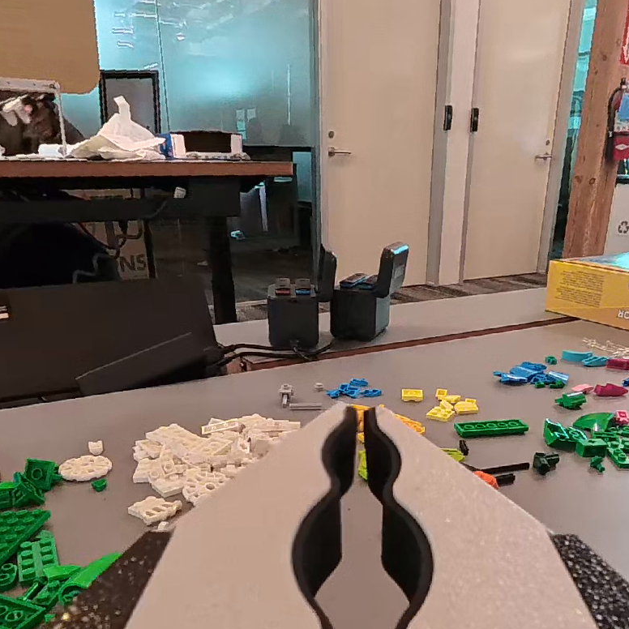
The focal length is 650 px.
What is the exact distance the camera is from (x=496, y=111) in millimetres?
5155

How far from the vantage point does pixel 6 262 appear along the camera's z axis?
2007 mm

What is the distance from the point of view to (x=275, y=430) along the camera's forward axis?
0.42 m

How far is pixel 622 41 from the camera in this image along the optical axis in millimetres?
3717

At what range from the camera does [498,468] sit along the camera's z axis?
14.62 inches

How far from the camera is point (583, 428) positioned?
433 millimetres

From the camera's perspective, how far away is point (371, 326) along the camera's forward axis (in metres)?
0.67

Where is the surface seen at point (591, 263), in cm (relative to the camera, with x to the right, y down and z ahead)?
(32.1, -4.9, 75.9)

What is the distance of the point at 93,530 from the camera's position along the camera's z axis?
1.028 ft

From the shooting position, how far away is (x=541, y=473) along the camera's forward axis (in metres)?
0.36

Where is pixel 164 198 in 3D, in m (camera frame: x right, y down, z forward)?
(-0.367, -0.257, 1.826)
